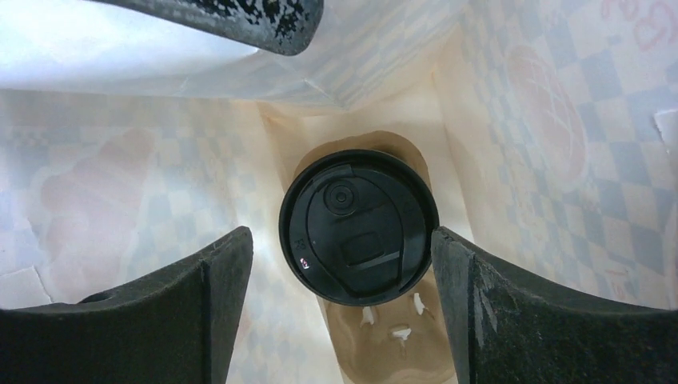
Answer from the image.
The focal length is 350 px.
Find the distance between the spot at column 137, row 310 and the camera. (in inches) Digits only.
2.7

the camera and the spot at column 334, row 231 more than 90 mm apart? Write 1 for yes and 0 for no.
1

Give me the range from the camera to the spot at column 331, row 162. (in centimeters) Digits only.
16.1

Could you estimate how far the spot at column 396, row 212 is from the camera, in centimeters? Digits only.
16.4

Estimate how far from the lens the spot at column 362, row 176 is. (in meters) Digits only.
0.161

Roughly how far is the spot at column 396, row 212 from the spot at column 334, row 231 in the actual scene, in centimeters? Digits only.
3.1

